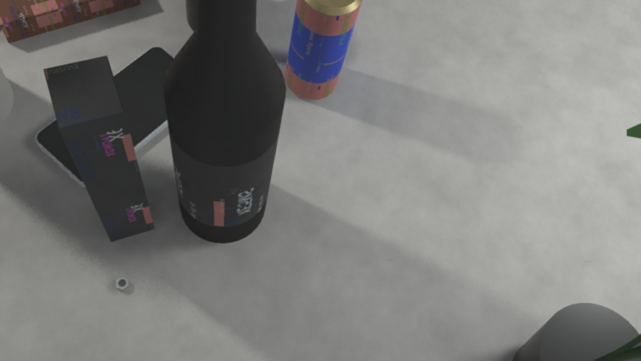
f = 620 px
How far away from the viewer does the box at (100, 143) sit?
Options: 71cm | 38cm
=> 38cm
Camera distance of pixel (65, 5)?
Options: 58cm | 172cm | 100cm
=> 58cm
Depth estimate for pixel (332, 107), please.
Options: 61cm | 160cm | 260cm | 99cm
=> 61cm
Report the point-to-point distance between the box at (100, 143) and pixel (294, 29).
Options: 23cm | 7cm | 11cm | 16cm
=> 23cm
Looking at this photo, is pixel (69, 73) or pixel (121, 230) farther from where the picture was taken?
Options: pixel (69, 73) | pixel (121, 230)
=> pixel (121, 230)
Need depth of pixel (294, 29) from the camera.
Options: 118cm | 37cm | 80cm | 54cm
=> 54cm
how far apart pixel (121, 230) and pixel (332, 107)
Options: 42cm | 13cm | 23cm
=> 23cm
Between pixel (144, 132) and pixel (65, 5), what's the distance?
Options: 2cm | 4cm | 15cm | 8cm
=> 15cm
